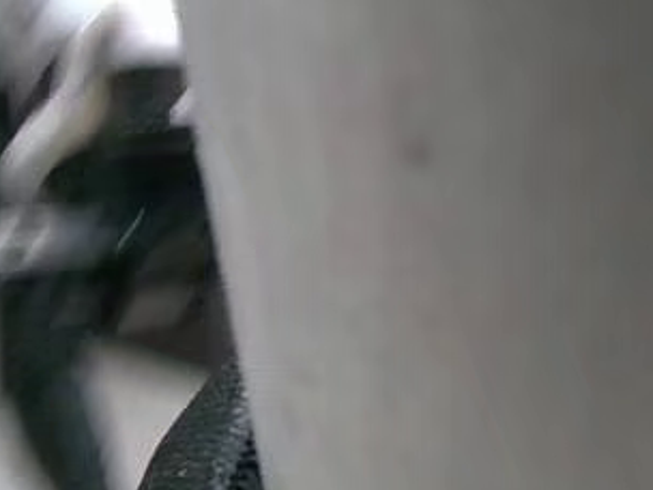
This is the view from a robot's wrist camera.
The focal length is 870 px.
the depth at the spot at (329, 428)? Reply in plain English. In this image, the depth of the spot at (329, 428) is roughly 2.4 in.
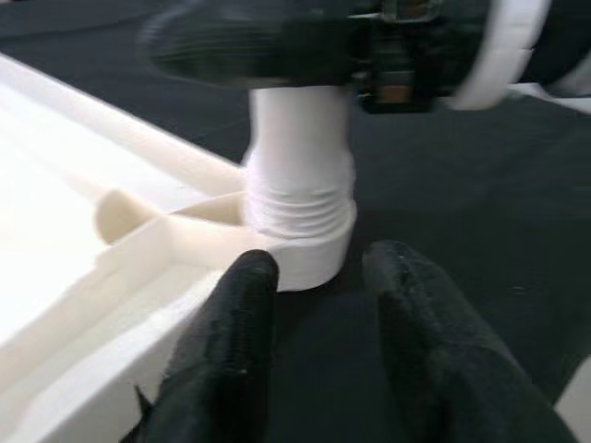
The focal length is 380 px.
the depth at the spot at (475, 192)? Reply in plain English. In this image, the depth of the spot at (475, 192) is roughly 12.0 in.
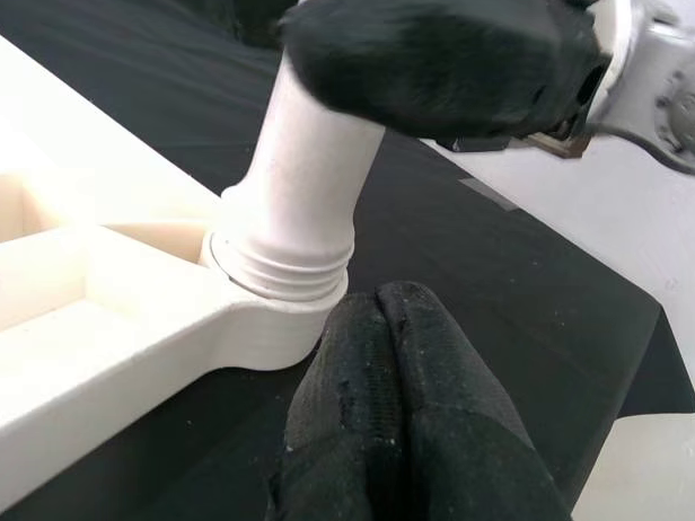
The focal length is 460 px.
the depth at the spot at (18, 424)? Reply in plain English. In this image, the depth of the spot at (18, 424) is roughly 5.4 in.
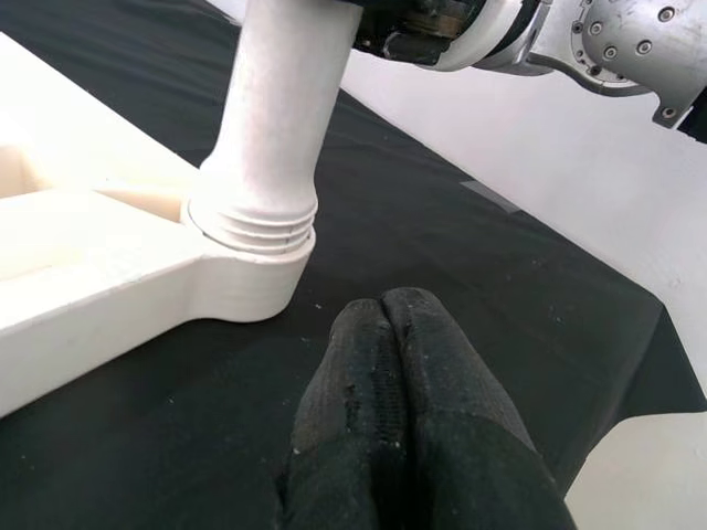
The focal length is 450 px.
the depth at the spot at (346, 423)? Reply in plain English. In this image, the depth of the spot at (346, 423) is roughly 2.4 in.
